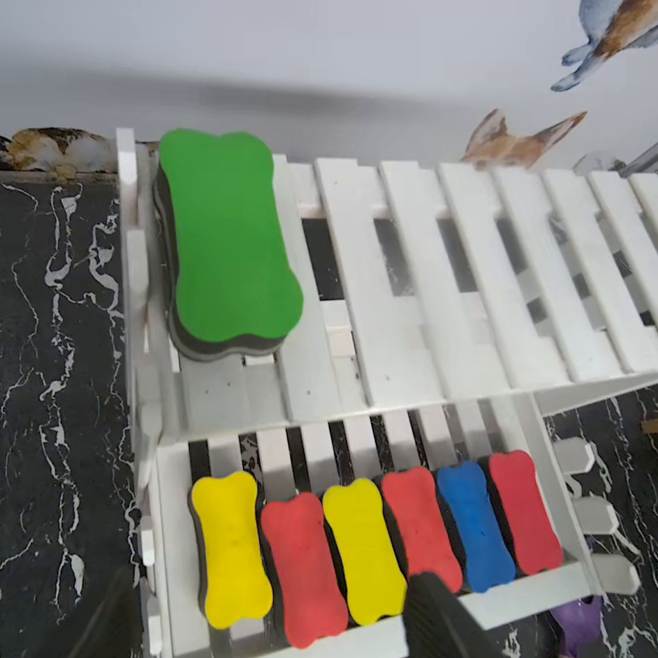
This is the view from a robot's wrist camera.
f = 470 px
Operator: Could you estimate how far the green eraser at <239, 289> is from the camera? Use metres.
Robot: 0.138 metres.
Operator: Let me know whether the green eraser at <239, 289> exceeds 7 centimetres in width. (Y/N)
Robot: N.
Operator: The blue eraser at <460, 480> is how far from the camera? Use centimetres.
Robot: 29.7 centimetres.
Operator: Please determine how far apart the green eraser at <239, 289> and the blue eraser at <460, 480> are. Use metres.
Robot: 0.229 metres.
